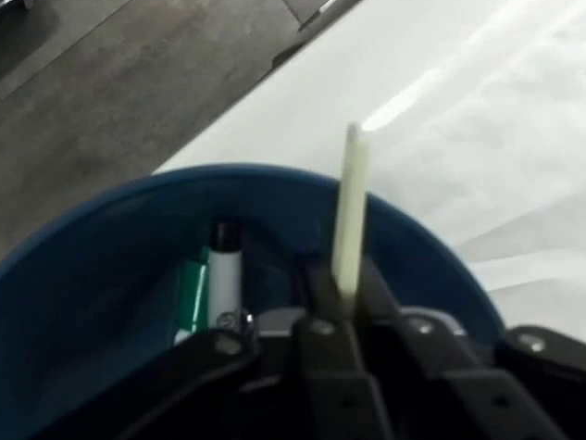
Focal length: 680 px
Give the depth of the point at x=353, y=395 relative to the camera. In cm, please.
10.1cm
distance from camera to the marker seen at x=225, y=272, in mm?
198mm
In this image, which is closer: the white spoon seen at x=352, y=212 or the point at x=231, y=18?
the white spoon seen at x=352, y=212
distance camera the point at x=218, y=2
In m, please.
1.073m
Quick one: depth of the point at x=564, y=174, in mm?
268mm
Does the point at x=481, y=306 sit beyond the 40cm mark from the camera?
no
